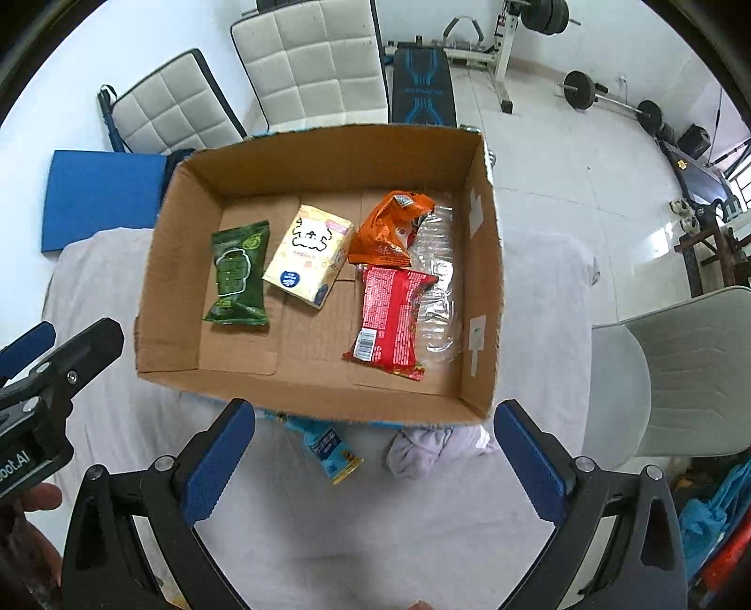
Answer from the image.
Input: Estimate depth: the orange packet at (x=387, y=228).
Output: In this image, the depth of the orange packet at (x=387, y=228) is roughly 279 millimetres.
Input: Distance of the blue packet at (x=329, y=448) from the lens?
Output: The depth of the blue packet at (x=329, y=448) is 280 millimetres.
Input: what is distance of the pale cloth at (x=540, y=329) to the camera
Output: The z-distance from the camera to the pale cloth at (x=540, y=329) is 292 millimetres.
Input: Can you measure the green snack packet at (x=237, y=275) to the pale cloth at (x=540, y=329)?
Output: The distance from the green snack packet at (x=237, y=275) to the pale cloth at (x=540, y=329) is 345 millimetres.
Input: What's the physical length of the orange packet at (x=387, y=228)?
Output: Measured end to end, the orange packet at (x=387, y=228) is approximately 83 millimetres.
